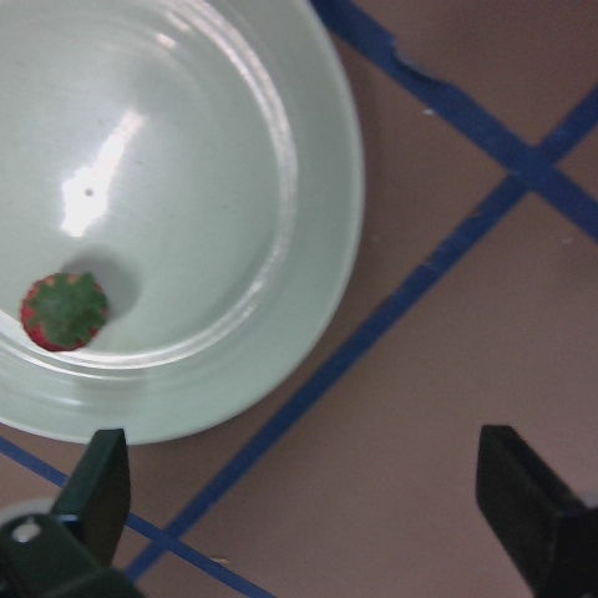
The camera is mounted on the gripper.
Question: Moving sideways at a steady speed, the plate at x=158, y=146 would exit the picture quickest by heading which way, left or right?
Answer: Left

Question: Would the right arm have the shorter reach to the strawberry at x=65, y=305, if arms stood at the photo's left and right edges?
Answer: No

